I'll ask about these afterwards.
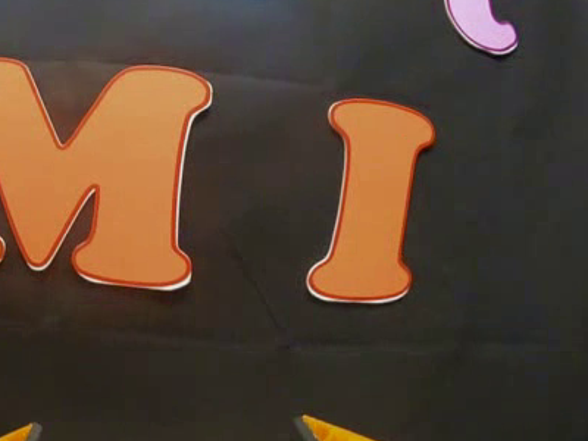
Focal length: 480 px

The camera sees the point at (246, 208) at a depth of 573 millimetres.
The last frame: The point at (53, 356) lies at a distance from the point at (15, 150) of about 311 millimetres.
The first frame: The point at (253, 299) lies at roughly 589 millimetres from the camera.
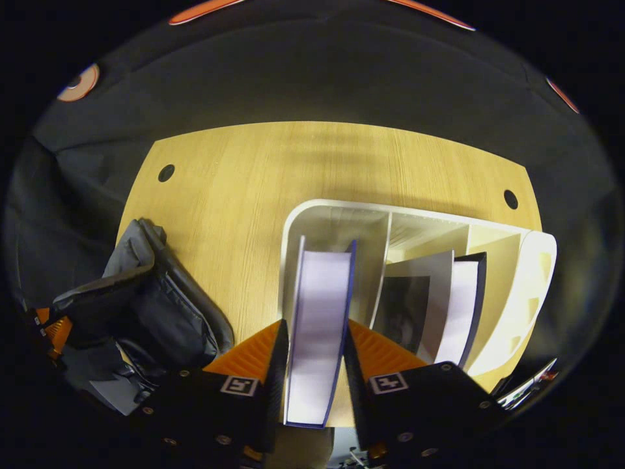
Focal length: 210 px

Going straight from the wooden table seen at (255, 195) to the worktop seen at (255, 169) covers 67 millimetres.
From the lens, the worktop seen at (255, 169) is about 387 millimetres away.
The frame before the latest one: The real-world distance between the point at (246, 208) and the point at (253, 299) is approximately 131 millimetres.
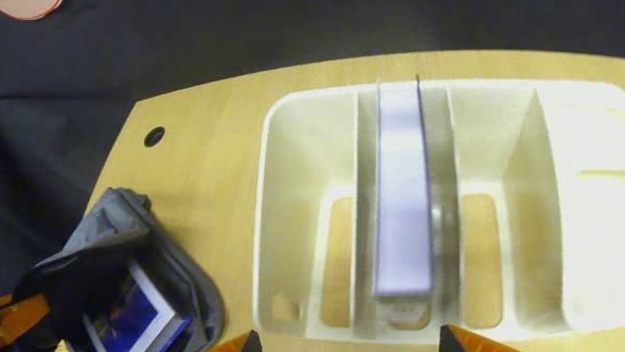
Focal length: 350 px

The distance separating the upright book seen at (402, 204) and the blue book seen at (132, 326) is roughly 401 millimetres.
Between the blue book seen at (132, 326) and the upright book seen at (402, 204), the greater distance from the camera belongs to the blue book.
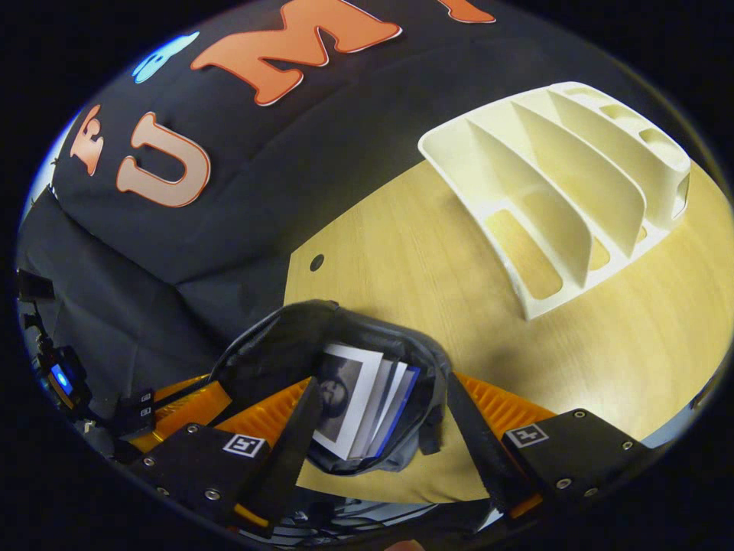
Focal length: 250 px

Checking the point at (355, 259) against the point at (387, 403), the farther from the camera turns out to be the point at (355, 259).
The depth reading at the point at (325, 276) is 604 millimetres.
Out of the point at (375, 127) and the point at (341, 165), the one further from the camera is the point at (341, 165).
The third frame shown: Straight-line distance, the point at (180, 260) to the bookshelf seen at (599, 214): 498 millimetres.
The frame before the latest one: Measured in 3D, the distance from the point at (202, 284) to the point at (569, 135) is 463 millimetres.
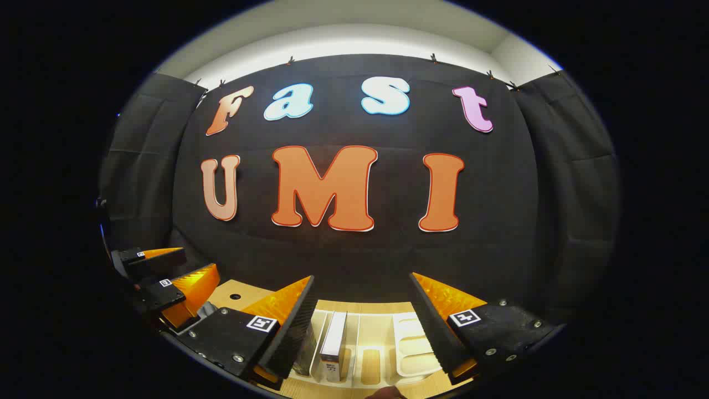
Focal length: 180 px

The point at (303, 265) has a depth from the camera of 611 millimetres.
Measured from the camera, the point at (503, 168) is 524 millimetres away.
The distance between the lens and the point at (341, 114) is 534 millimetres.
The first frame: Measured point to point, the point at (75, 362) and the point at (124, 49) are 467 millimetres apart.
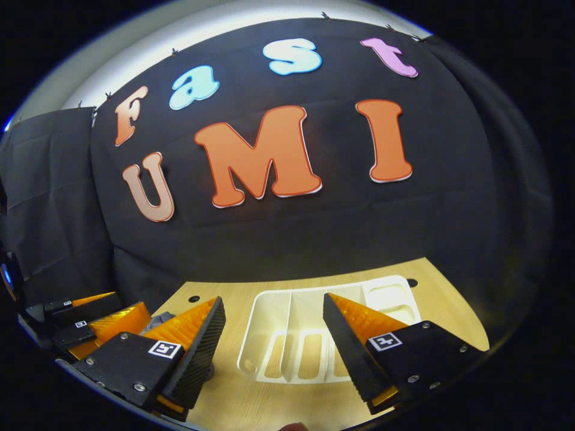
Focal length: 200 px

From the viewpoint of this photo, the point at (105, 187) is 649 millimetres away.
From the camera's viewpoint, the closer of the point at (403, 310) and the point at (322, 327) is the point at (403, 310).
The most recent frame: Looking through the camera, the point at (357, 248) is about 625 millimetres away.
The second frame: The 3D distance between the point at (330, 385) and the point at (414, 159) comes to 434 millimetres.
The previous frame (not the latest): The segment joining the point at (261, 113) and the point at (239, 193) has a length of 377 millimetres.
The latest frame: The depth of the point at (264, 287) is 718 millimetres.
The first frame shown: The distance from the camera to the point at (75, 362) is 543 millimetres.
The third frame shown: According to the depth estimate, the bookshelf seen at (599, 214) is 189 millimetres from the camera.
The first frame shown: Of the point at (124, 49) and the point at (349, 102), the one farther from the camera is the point at (349, 102).
